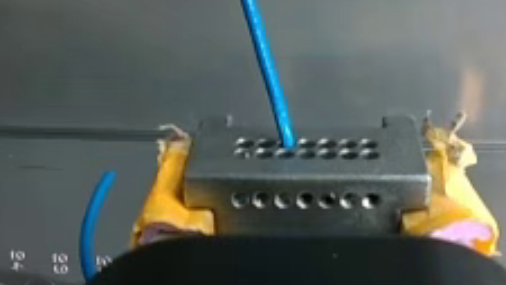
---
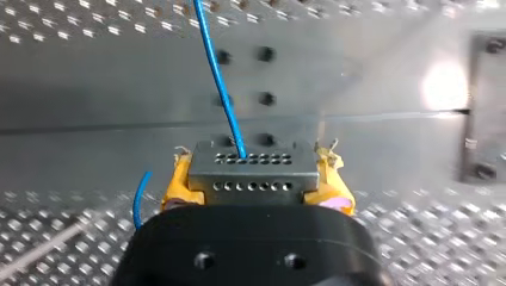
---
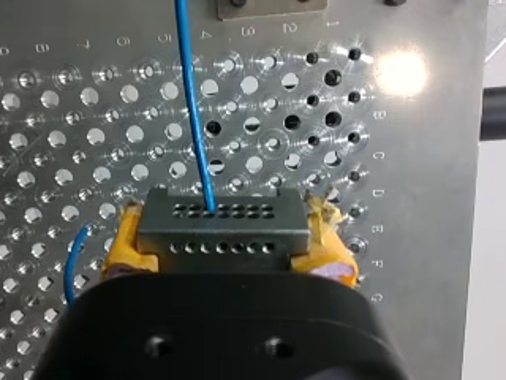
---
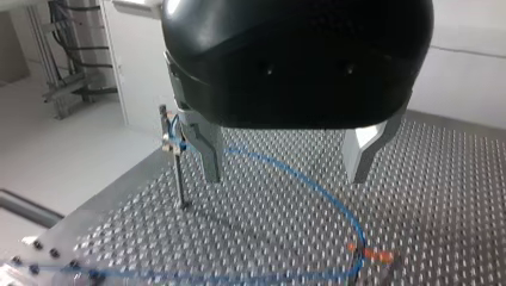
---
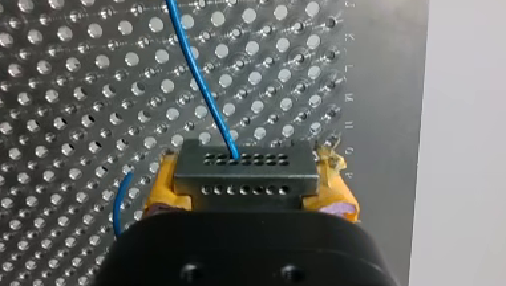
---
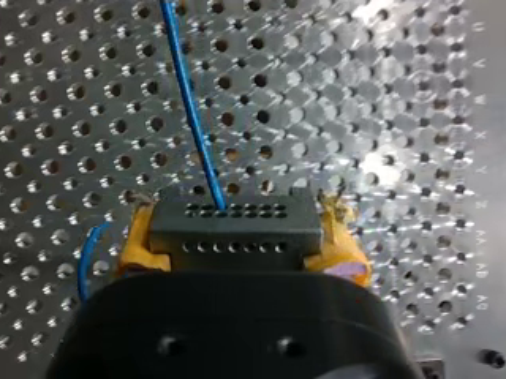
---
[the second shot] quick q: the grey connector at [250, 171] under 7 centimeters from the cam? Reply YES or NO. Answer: NO
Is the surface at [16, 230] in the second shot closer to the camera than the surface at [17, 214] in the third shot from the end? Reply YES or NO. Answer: YES
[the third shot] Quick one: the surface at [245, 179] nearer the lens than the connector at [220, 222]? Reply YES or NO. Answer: NO
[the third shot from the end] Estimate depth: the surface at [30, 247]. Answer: Roughly 48.1 centimeters
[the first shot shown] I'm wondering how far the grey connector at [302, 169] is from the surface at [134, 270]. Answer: Roughly 4.4 centimeters
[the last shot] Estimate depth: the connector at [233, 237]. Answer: Roughly 11.8 centimeters
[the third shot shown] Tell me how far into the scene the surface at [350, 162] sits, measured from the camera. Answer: Roughly 25.1 centimeters
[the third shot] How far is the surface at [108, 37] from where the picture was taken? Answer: Roughly 22.9 centimeters
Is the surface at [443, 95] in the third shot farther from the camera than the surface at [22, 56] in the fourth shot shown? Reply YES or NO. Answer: NO
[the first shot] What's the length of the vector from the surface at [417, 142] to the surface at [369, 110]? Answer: Roughly 11.4 centimeters
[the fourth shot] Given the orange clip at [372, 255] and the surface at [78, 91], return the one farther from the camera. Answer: The surface at [78, 91]
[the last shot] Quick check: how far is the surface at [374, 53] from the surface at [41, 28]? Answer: Roughly 18.3 centimeters
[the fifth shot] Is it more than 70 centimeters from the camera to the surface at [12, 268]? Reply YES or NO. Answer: NO
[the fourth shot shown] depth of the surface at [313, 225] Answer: Roughly 52.8 centimeters
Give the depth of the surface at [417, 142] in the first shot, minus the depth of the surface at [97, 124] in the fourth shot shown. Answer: -195.9 centimeters
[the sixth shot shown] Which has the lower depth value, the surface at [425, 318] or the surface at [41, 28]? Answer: The surface at [41, 28]
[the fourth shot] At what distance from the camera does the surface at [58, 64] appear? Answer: Roughly 219.5 centimeters
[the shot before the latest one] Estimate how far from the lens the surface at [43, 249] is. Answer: Roughly 32.4 centimeters
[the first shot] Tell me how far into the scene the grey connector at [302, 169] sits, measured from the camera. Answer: Roughly 12.1 centimeters
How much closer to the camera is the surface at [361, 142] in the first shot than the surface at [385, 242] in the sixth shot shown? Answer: 15.8 centimeters
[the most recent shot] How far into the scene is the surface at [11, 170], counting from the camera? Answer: Roughly 26.2 centimeters
